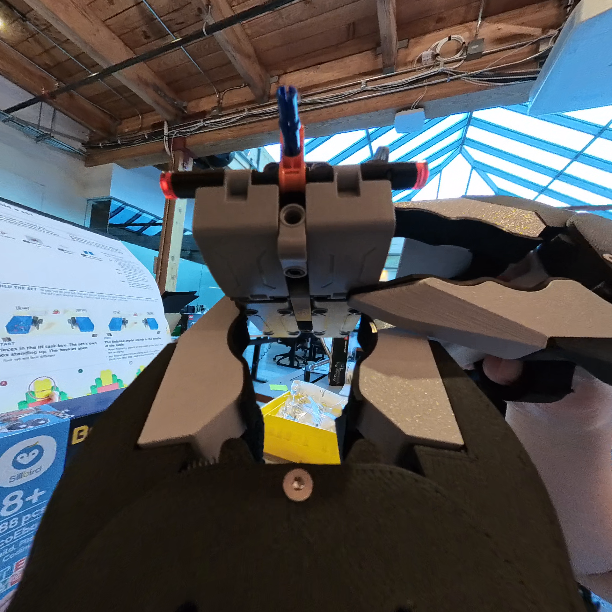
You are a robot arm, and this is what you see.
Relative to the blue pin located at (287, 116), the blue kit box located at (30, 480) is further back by 18.8 centimeters.
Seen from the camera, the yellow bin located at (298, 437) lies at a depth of 61.8 centimeters.
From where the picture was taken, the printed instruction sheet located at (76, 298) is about 41.9 centimeters away.
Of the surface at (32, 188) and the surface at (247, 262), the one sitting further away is the surface at (32, 188).
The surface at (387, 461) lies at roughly 6.8 centimeters from the camera.
